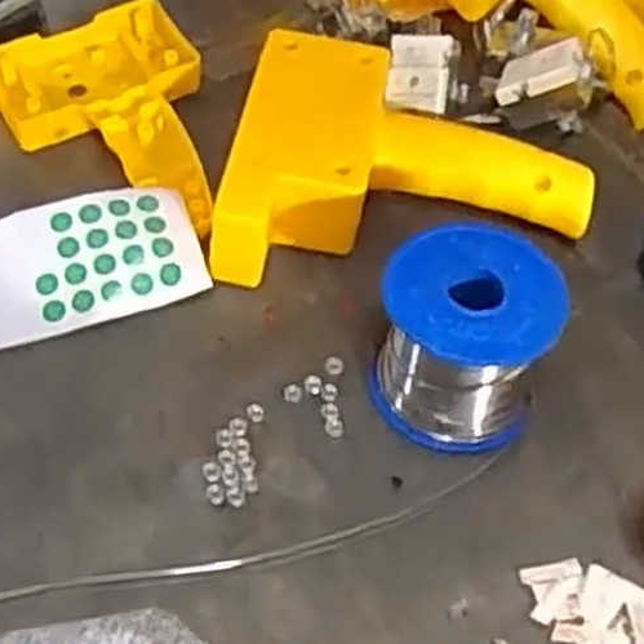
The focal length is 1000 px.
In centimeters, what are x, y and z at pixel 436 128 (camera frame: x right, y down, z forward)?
(5.1, -8.7, 45.3)

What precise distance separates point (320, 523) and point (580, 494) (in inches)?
3.79

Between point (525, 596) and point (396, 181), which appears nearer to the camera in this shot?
point (525, 596)

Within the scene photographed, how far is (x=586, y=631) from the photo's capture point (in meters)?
0.350

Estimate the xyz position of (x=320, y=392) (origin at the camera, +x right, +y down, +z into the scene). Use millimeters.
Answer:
(-1, 28, 403)

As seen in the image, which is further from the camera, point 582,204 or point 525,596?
point 582,204

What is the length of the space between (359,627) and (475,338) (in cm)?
10.6

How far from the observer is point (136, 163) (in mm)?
468

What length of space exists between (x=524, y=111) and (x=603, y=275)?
0.090 metres

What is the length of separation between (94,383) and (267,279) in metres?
0.091

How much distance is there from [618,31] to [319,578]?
0.306 meters

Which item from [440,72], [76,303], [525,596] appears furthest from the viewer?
[440,72]

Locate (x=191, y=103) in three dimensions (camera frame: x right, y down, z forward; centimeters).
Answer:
(-6.9, -11.6, 52.1)

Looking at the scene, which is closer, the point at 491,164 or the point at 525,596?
the point at 525,596

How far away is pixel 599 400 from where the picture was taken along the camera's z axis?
0.414 m

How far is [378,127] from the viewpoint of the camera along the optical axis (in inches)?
17.63

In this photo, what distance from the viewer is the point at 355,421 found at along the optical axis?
400 millimetres

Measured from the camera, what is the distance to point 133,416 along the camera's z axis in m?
0.392

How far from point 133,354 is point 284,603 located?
120 mm

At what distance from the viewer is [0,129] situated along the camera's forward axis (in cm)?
48.9

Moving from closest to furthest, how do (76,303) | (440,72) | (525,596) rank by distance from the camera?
1. (525,596)
2. (76,303)
3. (440,72)

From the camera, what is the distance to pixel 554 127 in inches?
19.17

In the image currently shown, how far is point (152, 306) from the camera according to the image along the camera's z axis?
419 millimetres
